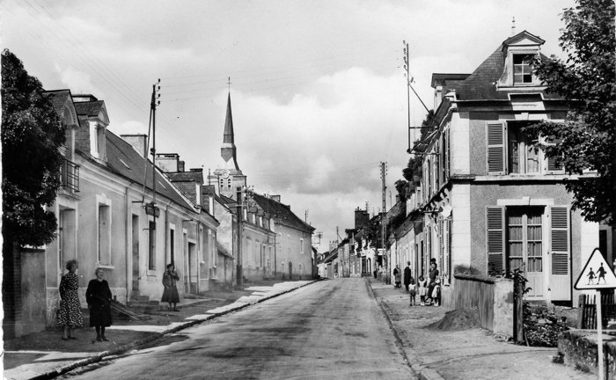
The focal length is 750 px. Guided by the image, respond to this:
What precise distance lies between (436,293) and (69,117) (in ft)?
46.7

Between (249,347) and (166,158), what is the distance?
29.6m

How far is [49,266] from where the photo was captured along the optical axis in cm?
1775

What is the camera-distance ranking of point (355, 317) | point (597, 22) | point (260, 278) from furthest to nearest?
1. point (260, 278)
2. point (355, 317)
3. point (597, 22)

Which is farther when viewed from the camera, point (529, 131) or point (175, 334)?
point (175, 334)

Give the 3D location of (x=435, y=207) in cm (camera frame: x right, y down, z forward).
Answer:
(484, 65, 2842)

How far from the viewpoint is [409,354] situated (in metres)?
13.6

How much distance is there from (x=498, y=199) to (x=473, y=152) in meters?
1.65

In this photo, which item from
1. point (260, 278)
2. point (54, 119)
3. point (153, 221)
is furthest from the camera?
point (260, 278)

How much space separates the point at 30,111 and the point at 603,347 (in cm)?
975

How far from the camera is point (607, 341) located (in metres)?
9.47

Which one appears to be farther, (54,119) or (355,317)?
(355,317)

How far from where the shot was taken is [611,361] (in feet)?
30.1

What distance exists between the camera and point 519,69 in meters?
23.8

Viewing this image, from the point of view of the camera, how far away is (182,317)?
22156 millimetres

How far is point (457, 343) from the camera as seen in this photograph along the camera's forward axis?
1462cm

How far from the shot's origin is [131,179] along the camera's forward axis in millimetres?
25797

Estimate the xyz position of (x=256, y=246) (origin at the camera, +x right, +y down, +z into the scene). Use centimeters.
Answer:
(-442, 488, 6419)

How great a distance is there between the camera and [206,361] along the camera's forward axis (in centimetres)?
1207

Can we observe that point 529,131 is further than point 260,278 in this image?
No

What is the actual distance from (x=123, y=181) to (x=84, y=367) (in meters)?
13.2

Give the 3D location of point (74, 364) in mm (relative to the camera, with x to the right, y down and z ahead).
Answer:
(-3776, 2823, 12070)

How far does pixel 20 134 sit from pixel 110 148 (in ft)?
52.1
